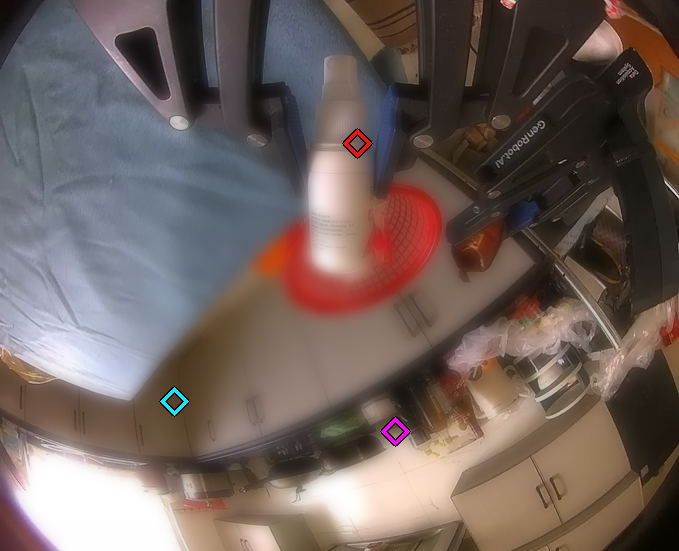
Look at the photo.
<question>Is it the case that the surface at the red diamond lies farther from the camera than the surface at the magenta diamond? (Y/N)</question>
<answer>N.</answer>
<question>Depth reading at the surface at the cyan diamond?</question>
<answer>Approx. 1212 millimeters.</answer>
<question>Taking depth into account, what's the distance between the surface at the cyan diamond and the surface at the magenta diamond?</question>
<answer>Approx. 1349 millimeters.</answer>
